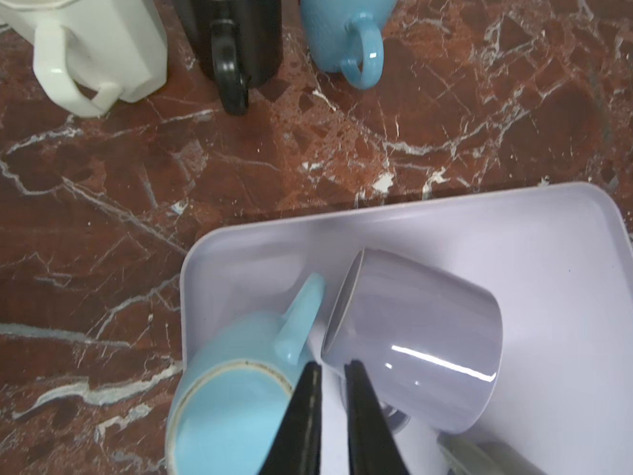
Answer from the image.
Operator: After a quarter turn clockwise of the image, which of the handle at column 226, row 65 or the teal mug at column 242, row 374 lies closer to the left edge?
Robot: the teal mug
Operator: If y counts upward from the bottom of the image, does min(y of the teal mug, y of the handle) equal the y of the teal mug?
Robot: yes
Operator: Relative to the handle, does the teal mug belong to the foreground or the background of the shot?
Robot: the foreground
